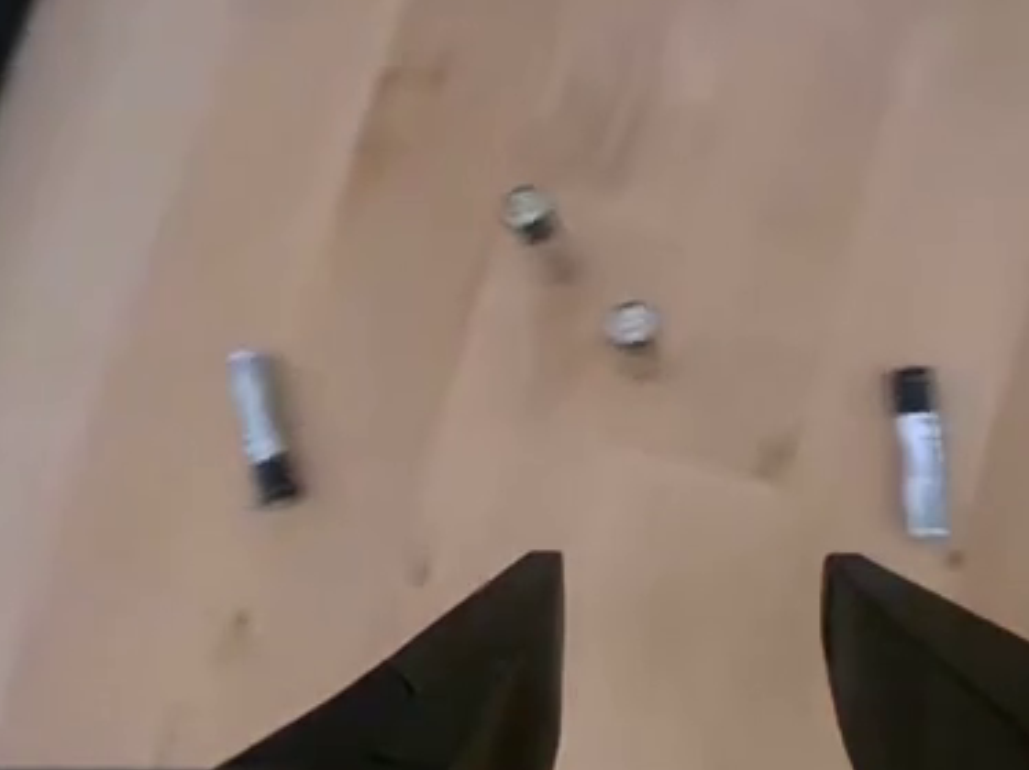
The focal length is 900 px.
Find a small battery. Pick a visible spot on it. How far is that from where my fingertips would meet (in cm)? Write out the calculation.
Where the fingertips would meet: at (712, 594), depth ≈ 11.0 cm
Small battery: at (251, 364), depth ≈ 24.0 cm
Forward = object depth - fingertip depth = 24.0 - 11.0 = 13.0 cm
Right of the fingertips ≈ -11.2 cm
Down from the fingertips ≈ -3.9 cm
Total distance = √(forward² + right² + down²) = √(13.0² + (-11.2)² + (-3.9)²) = 17.6 cm
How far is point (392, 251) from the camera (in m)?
0.247
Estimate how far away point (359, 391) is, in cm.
24.3
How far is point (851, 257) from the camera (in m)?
0.236
